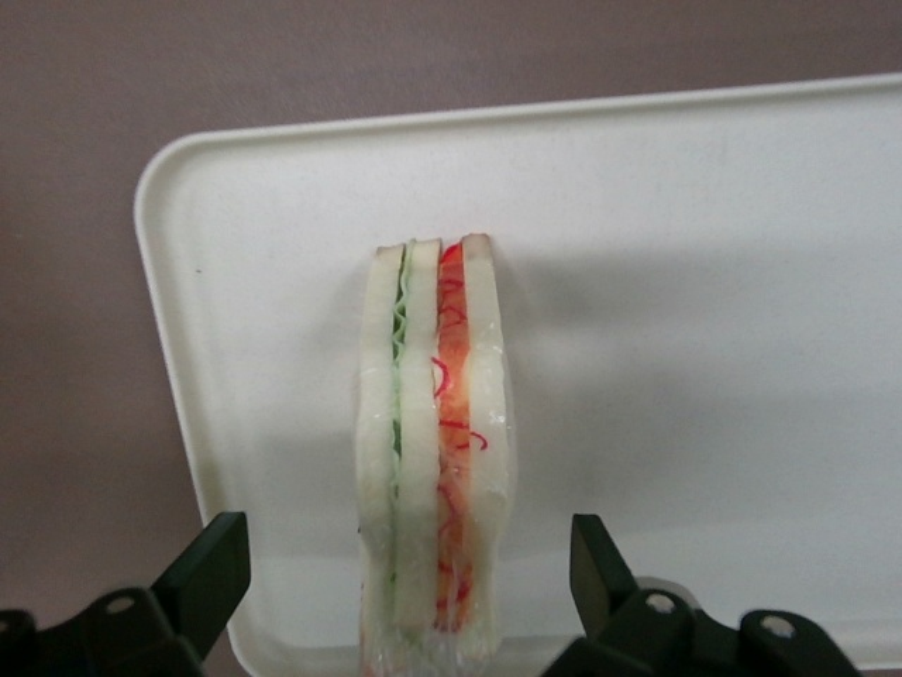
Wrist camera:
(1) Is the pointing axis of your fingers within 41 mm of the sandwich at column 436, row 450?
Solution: yep
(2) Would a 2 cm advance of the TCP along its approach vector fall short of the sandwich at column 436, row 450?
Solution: nope
